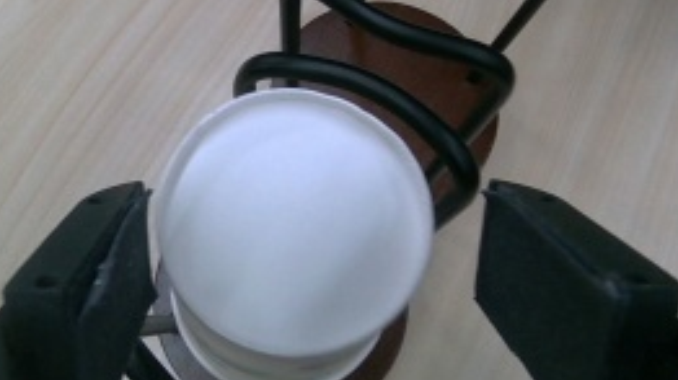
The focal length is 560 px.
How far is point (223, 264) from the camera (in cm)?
9.0
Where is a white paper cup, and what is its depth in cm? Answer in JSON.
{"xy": [293, 202], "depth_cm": 9.3}
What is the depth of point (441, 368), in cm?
23.8
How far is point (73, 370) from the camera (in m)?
0.068
